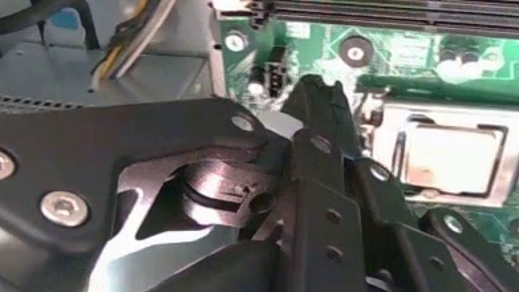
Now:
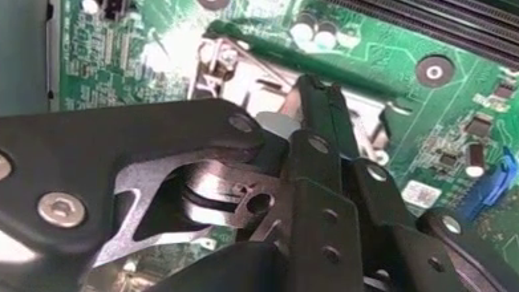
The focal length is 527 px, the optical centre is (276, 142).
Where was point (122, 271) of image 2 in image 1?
out of view
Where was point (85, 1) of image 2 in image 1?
[250, 86]
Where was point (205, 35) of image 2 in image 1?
[355, 90]
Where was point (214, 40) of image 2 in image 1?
[364, 92]
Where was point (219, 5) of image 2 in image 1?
[365, 62]
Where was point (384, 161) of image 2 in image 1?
out of view
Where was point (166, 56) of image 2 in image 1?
hidden
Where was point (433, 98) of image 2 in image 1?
out of view
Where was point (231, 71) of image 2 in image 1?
[385, 116]
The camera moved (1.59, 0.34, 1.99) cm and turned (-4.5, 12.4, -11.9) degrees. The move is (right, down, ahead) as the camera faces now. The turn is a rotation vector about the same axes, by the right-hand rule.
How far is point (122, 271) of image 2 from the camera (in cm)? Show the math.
Match in image 1: out of view, so can't triangulate
Depth ≈ 25.8 cm
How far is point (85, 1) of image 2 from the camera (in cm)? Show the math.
Match in image 1: (250, 86)
Lens distortion: small
With the camera's turn undone = (250, 86) rotated by (4.5, -12.4, 11.9) degrees = (150, 25)
Parallax in x = 150 − 85 = 65 px
Pixels from centre = 150 − 276 = -126 px
Depth = (focal length × move right − pixels from centre × move ahead) ÷ parallax = (527 × 1.59 − (-126) × 1.99) ÷ 65 = (837.93 − (-250.74)) ÷ 65 = 1088.67 ÷ 65 = 16.7 cm
